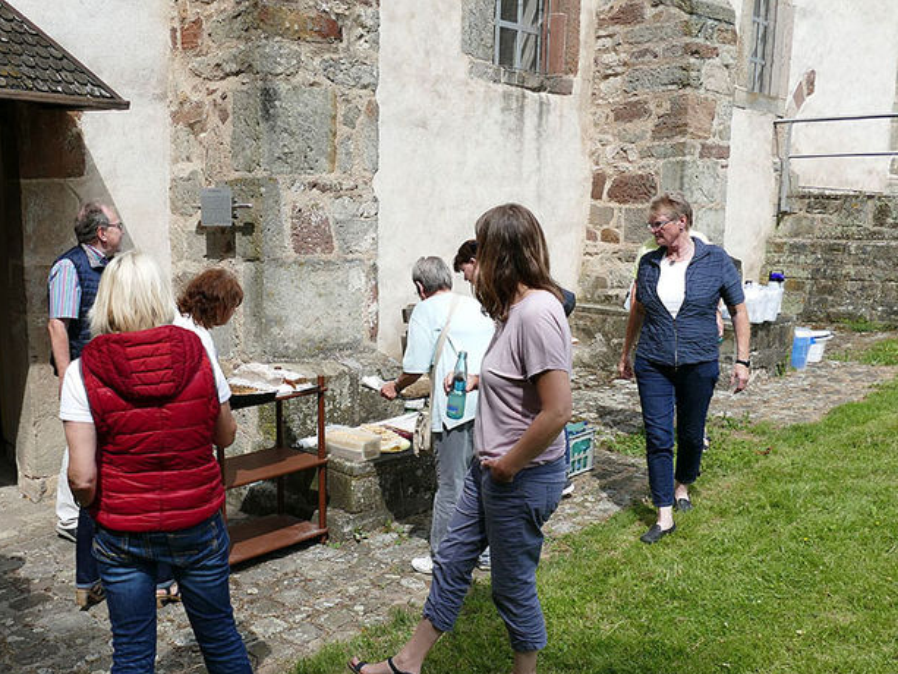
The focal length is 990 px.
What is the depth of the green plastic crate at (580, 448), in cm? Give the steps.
Edges: (580, 419), (579, 475)
Actual span ≈ 37.9 cm
Span in pixels = √((580 − 579)² + (475 − 419)²) = 56 px
Distance from the camera = focal length × actual span ÷ span in pixels = 990 × 37.9 ÷ 56 = 670.0 cm
